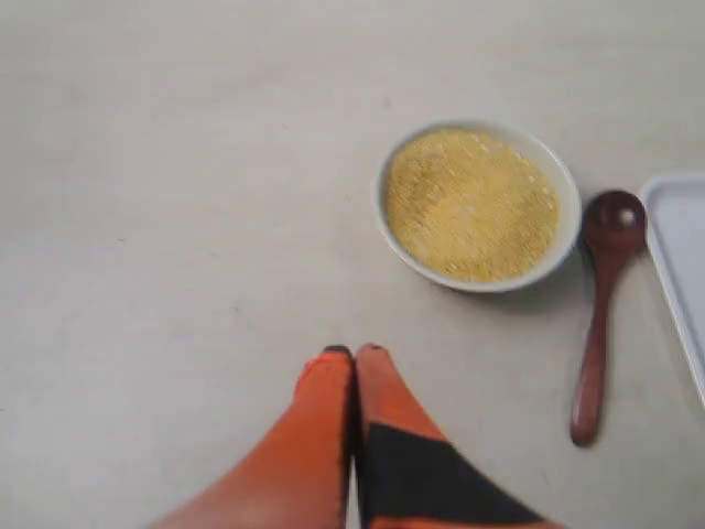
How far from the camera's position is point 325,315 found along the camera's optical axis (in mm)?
348

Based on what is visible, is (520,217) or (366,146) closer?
(520,217)

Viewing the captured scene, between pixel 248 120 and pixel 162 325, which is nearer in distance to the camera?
pixel 162 325

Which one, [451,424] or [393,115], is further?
[393,115]

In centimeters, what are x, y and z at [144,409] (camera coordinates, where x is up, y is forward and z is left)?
(-9.9, 32.0, 12.1)

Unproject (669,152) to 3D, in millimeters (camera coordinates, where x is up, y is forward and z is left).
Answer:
(65, 411, -239)

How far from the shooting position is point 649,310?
13.94 inches

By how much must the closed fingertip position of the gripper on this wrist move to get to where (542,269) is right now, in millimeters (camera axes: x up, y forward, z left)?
(15, 191, -108)

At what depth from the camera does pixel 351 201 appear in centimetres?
38.6

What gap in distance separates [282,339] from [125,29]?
0.30 meters

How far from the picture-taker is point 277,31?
0.46 meters

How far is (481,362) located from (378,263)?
91 millimetres

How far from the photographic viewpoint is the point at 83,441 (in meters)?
0.31

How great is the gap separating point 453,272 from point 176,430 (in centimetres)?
18.4

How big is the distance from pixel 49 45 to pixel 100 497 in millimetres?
351

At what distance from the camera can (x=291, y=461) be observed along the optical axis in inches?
2.89

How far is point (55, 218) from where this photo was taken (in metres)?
0.38

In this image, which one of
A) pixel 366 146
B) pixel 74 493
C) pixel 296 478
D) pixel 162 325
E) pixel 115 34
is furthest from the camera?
pixel 115 34

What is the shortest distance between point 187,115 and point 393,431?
0.38 meters

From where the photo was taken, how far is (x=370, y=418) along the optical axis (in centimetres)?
8.7

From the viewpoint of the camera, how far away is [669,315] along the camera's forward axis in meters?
0.35

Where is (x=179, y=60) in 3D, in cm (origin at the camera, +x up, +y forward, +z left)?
(14.6, 44.4, 14.0)

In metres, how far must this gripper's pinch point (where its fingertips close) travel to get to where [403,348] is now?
0.23

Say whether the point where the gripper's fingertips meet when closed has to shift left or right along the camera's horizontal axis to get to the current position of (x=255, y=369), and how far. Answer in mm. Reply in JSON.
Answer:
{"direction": "left", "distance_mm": 60}

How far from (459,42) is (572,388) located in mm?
290

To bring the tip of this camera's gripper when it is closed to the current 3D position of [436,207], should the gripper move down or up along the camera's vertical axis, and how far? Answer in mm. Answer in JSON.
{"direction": "up", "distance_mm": 52}

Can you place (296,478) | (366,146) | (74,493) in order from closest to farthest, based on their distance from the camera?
(296,478) < (74,493) < (366,146)
